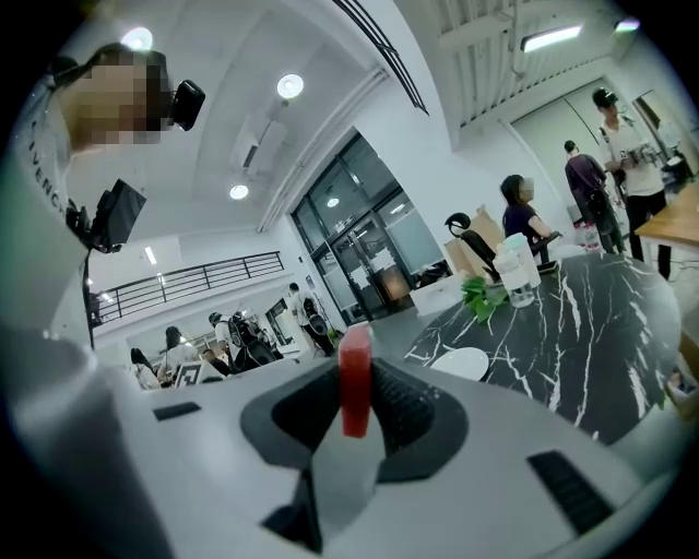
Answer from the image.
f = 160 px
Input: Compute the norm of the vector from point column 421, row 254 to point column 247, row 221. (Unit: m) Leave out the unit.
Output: 6.02
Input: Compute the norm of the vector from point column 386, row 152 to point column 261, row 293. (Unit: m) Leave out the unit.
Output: 5.24
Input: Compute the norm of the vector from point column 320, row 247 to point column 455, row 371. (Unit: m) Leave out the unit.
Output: 4.95
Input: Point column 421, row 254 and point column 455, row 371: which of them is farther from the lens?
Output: point column 421, row 254
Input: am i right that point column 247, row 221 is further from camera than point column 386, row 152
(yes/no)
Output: Yes.
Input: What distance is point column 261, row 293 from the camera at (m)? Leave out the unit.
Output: 4.94
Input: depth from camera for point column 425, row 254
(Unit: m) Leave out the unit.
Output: 3.42
